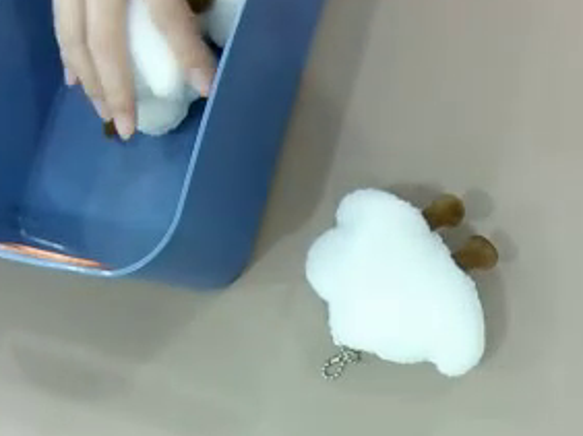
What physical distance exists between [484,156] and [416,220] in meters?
0.066

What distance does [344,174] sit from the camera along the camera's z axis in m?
0.433

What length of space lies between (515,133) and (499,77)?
0.120 ft

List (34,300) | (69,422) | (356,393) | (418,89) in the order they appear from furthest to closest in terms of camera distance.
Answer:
(34,300), (69,422), (418,89), (356,393)

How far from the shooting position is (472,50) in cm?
42.4

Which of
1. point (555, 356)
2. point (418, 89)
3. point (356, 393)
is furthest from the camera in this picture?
point (418, 89)

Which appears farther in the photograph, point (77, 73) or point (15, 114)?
point (15, 114)

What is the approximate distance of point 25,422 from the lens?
0.478 m

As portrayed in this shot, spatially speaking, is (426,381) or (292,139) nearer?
(426,381)

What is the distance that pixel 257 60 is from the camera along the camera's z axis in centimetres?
39.9

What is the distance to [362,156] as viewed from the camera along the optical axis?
0.432 meters

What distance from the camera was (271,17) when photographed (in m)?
0.407

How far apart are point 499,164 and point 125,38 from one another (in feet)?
0.707

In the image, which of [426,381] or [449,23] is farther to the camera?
[449,23]

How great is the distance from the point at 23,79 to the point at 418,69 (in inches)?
10.44

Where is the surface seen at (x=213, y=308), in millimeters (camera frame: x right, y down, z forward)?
(-47, 53, 442)

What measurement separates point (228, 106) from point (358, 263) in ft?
0.339

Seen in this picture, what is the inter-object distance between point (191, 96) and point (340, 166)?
0.099 m

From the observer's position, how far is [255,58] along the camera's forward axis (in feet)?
1.307

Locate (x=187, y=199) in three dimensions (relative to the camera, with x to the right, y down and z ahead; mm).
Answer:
(-50, -9, 357)

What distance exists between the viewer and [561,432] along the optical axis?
35.0cm

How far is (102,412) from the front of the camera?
455 mm

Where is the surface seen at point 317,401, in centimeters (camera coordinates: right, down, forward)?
(1.3, 10.1, 40.3)
